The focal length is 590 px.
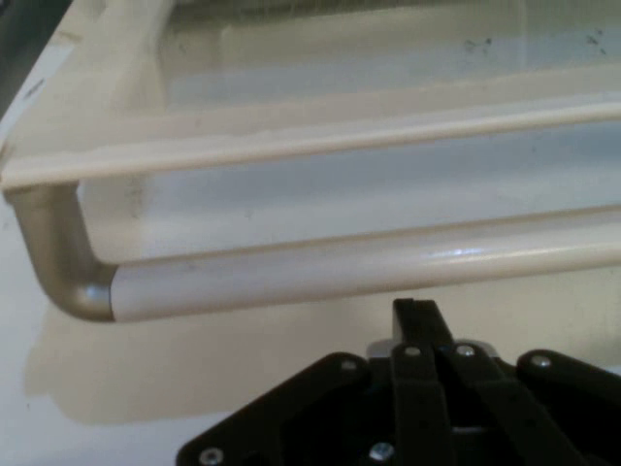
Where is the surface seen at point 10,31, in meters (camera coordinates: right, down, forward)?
(-0.293, -0.196, 0.577)

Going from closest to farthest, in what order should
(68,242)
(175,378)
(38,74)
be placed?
(68,242) < (175,378) < (38,74)

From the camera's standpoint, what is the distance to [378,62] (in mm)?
377

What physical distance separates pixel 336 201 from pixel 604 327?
140mm

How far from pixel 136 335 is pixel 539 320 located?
0.18m

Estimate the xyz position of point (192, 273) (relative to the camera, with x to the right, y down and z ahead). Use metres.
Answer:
(-0.038, 0.013, 0.189)

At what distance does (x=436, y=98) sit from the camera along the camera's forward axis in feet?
0.59

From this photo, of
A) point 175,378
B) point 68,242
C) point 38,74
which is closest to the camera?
point 68,242

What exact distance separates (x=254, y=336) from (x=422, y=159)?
138 mm

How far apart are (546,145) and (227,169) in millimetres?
178

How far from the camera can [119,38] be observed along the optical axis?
10.00 inches

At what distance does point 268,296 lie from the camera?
18.9 centimetres

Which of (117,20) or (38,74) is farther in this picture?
(38,74)

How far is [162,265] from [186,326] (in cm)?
9.0

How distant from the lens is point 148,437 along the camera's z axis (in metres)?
0.24

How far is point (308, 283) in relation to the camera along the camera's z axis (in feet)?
0.61

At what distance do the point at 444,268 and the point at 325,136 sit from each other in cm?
5.8

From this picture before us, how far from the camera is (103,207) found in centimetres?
32.2

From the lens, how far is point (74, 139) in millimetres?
177

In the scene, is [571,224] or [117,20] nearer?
[571,224]

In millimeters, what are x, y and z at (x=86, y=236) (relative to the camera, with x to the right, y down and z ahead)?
(-72, 1, 189)

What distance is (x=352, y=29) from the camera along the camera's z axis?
40.1cm
